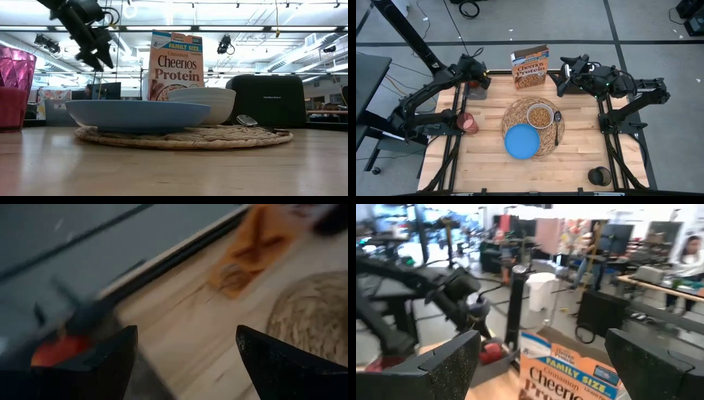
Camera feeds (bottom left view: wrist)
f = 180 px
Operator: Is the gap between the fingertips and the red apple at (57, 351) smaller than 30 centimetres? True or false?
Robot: True
